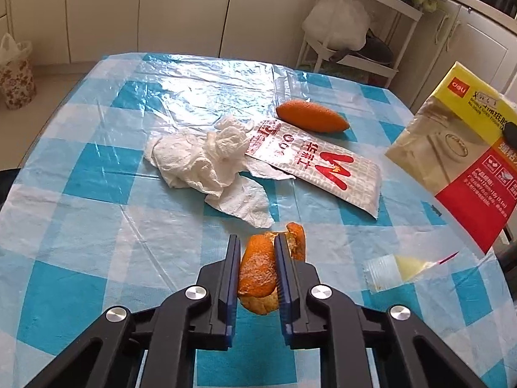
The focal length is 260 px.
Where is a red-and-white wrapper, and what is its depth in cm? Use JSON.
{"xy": [332, 168], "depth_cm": 23.8}
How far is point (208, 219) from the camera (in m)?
0.178
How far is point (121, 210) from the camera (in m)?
0.165
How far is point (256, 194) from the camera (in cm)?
19.2
